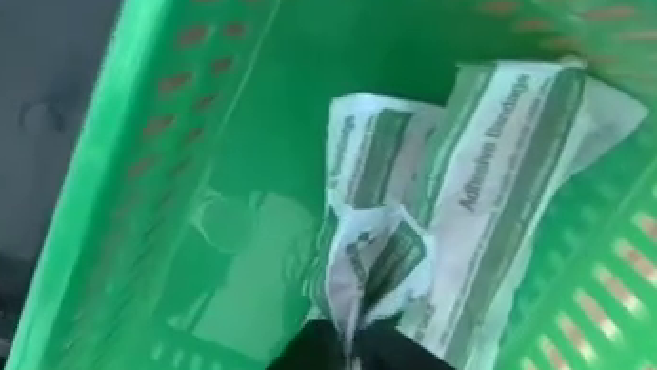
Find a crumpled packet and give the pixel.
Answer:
(366,246)

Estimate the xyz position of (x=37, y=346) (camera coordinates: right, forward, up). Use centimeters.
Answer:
(-4.2, 8.5, -2.3)

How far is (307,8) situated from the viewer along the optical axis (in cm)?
12.0

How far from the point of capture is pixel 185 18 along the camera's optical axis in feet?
0.25

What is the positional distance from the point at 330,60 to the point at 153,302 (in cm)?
7.1

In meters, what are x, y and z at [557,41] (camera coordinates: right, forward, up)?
(0.039, 0.112, 0.025)

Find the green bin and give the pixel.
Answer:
(223, 111)

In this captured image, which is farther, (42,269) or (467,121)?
(467,121)

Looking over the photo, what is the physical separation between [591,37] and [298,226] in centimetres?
6.8

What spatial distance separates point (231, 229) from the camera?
0.14 meters

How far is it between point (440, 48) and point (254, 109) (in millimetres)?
39

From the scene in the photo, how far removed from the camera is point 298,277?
14.3 cm

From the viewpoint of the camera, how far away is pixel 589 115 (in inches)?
4.65

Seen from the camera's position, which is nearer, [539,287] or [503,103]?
[503,103]

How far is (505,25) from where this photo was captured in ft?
0.38

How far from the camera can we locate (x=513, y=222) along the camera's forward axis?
12.3 centimetres

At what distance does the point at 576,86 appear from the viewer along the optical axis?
0.11m

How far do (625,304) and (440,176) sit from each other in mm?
48

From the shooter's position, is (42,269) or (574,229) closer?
(42,269)
